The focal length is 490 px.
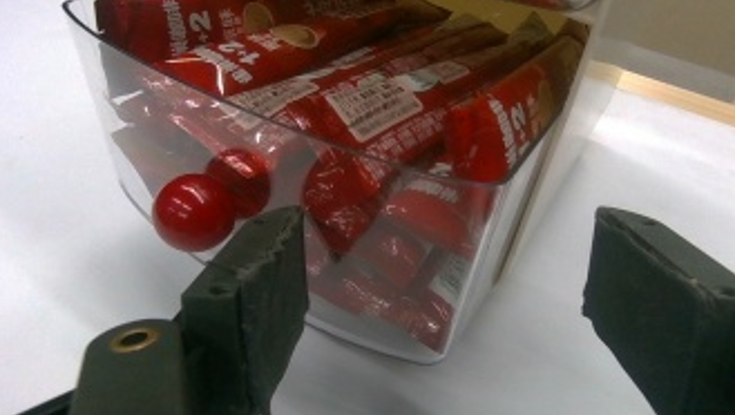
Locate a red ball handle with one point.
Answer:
(193, 210)

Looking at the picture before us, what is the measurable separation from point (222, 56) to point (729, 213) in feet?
0.762

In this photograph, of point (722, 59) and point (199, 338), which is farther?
point (722, 59)

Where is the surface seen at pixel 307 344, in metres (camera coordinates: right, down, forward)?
(-0.018, 0.042, 0.152)

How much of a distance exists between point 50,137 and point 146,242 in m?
0.084

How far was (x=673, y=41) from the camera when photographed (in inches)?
51.90

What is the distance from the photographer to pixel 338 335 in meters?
0.151

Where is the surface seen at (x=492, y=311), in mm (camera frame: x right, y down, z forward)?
(44, 36, 166)

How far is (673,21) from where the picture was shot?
129.2 centimetres

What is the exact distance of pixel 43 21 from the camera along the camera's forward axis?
0.308m

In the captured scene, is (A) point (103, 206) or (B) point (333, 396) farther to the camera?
(A) point (103, 206)

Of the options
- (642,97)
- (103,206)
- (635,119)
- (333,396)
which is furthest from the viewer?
(642,97)

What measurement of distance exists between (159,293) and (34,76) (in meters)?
0.168

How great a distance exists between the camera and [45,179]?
0.201 metres

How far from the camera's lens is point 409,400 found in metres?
0.140

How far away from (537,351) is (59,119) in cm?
22.8

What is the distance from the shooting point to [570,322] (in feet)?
0.538

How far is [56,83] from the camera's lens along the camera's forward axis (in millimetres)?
255
